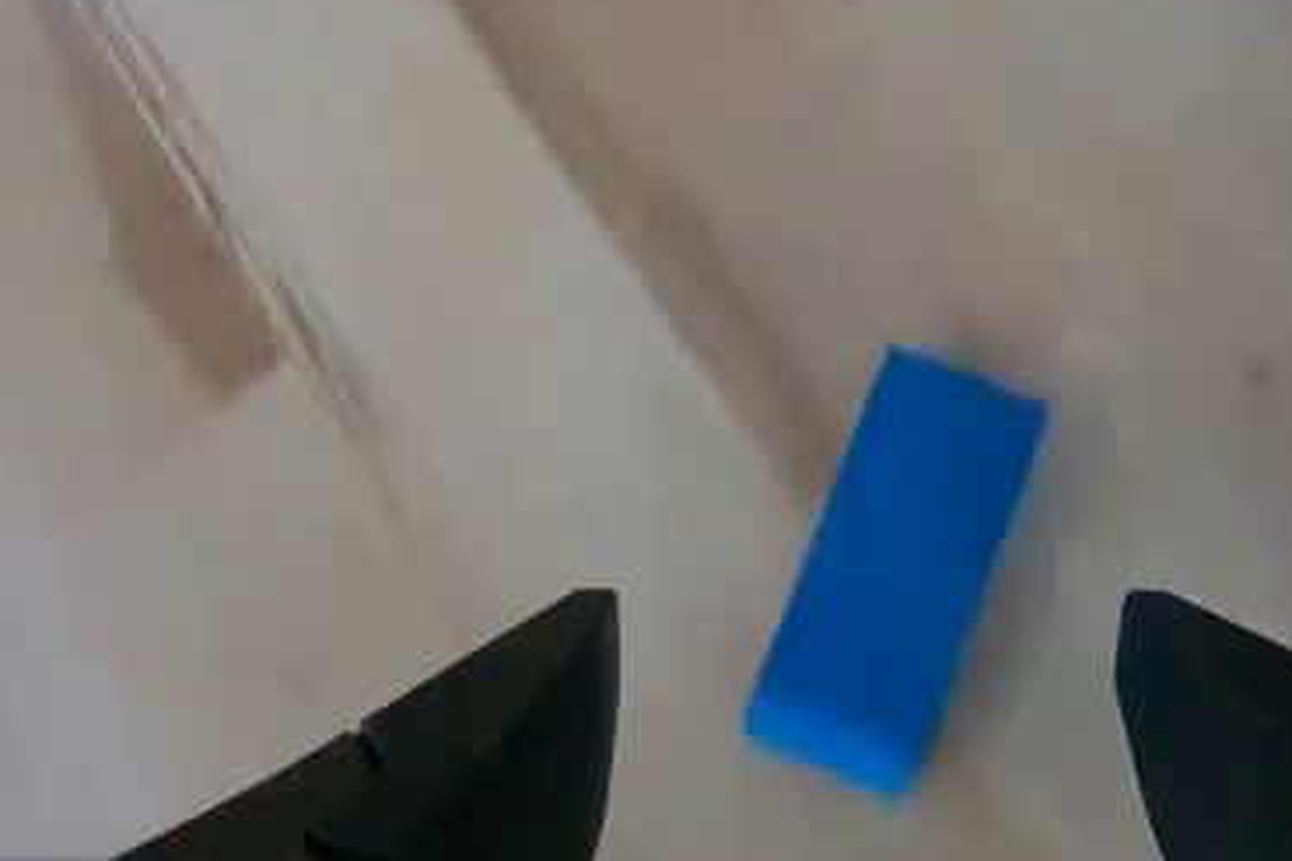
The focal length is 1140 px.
the blue eraser at (894, 568) span - 50 mm
required jaw opening for the blue eraser at (894, 568) - 21 mm
